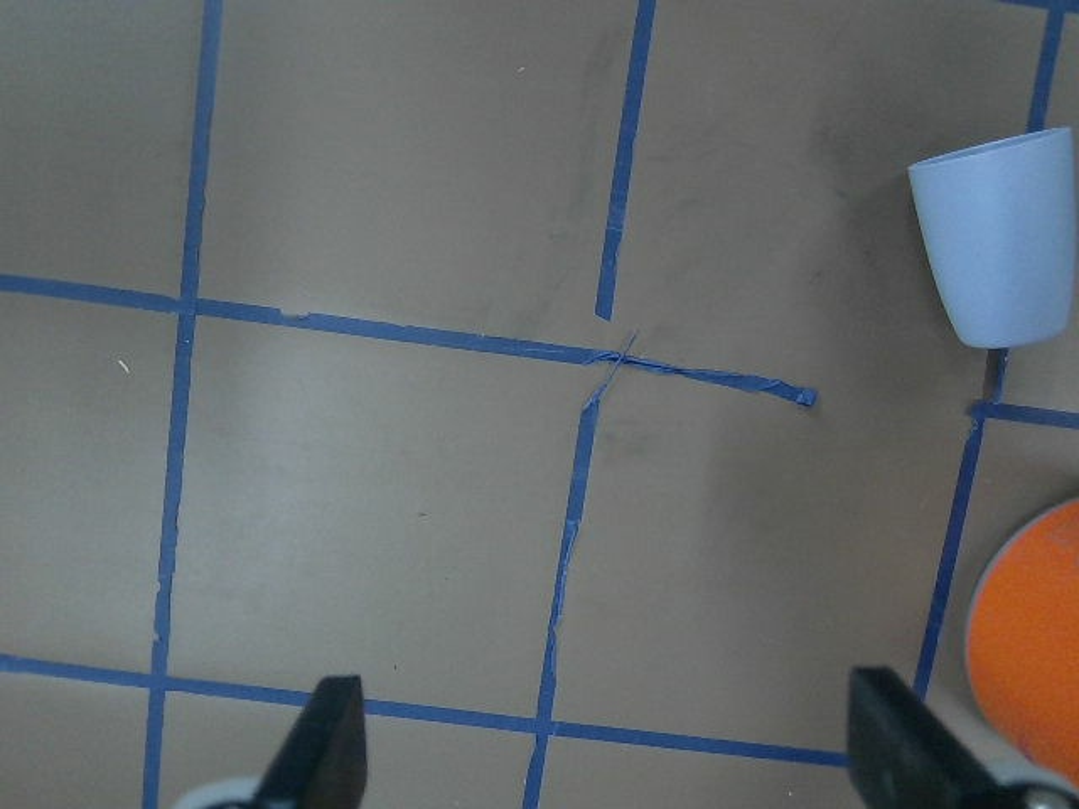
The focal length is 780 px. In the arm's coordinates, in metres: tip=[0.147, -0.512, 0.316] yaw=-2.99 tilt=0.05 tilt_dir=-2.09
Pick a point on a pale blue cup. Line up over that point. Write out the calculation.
Pale blue cup: pixel (995, 203)
Where the gripper would land: (552, 465)
Offset right in the image ≈ 0.228 m
Offset up in the image ≈ 0.142 m
Image right, in the arm's axes = (cos(yaw), sin(yaw)) = (cos(-2.99), sin(-2.99)) = (-0.989, -0.151)
Image up, in the arm's axes = (-sin(yaw), cos(yaw)) = (0.151, -0.989)
Move = offset right × image right + offset up × image up = 0.228 × (-0.989, -0.151) + 0.142 × (0.151, -0.989) = (-0.204, -0.175) m
New position = tip + move = (0.147, -0.512) + (-0.204, -0.175) = (-0.057, -0.687) m
Distance to move = √((-0.204)² + (-0.175)²) = 0.269 m
Lined up already (within 0.02 m)? 0.269 ≥ 0.02, so no
